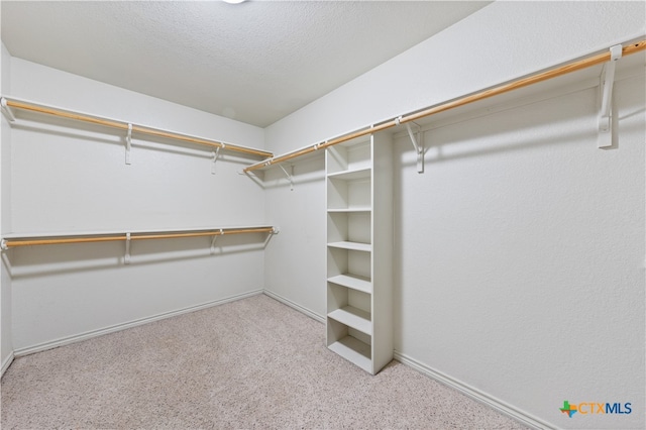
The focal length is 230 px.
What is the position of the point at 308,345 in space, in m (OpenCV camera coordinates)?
(-0.13, 1.15, 2.01)

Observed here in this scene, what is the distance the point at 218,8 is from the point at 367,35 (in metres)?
0.98

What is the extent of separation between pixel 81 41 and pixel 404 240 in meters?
2.84

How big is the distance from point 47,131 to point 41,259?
42.7 inches

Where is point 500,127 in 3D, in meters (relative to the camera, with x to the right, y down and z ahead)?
(1.06, -0.52, 1.36)

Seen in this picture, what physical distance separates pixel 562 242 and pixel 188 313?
3.31 metres

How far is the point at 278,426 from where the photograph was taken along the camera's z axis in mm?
1250

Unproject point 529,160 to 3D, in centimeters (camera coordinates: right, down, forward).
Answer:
(114, -30, 125)

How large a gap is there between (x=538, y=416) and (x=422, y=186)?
4.74 ft

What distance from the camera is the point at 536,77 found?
1029 mm

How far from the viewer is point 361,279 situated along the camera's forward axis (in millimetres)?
2008

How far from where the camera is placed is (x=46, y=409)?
1.35 meters

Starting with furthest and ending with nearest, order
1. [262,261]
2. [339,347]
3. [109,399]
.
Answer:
[262,261] → [339,347] → [109,399]

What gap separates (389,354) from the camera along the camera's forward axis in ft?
5.86

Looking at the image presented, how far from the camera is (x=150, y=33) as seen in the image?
1590 mm

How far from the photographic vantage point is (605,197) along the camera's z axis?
1.07 m

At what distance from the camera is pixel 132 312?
2316 mm

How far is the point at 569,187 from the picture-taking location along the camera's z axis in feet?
3.76

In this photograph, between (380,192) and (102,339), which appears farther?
(102,339)

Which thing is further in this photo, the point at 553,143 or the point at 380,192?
the point at 380,192

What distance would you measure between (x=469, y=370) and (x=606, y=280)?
884mm

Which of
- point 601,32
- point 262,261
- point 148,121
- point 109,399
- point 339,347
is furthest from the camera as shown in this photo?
point 262,261
